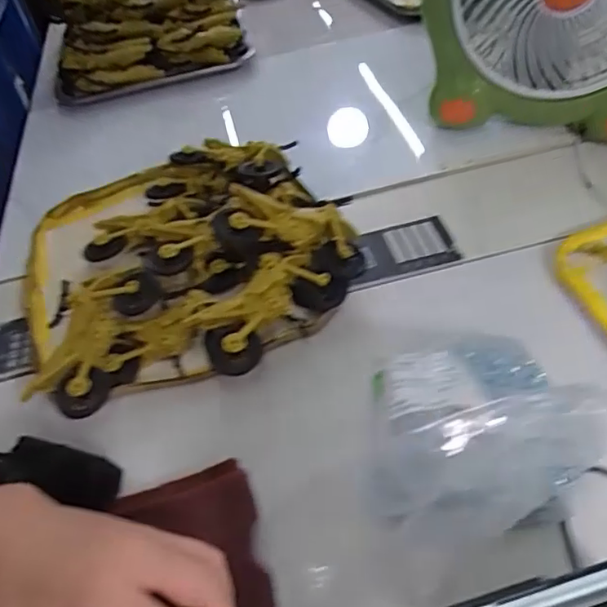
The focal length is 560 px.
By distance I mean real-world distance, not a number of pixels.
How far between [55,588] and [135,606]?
34 mm

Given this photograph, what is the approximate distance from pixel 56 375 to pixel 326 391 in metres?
0.186

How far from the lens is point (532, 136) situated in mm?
548

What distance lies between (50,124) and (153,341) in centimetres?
42.8

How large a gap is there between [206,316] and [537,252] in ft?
0.873

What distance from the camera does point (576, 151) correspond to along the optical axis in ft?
1.726

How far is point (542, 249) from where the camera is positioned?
44.8 centimetres

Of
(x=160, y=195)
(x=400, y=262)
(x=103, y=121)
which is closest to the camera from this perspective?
(x=400, y=262)

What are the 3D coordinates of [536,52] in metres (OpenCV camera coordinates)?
(0.220, -0.236, 0.528)

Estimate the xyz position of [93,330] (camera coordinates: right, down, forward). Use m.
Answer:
(-0.150, 0.020, 0.401)

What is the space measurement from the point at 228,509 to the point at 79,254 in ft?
0.901

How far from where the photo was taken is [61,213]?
0.534 meters

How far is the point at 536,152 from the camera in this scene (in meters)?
0.532

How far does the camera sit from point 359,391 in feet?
1.213

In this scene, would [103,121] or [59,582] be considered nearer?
[59,582]

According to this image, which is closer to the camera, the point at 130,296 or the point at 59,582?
the point at 59,582

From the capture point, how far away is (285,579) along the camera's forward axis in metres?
0.357

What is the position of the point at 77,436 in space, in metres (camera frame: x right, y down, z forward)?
(-0.155, 0.091, 0.384)

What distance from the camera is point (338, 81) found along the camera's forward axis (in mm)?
791

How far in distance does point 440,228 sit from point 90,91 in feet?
1.495

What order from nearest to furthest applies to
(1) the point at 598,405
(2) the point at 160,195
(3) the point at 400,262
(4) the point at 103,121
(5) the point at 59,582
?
(5) the point at 59,582, (1) the point at 598,405, (3) the point at 400,262, (2) the point at 160,195, (4) the point at 103,121

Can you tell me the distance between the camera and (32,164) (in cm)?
71.4

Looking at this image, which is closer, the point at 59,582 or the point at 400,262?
the point at 59,582
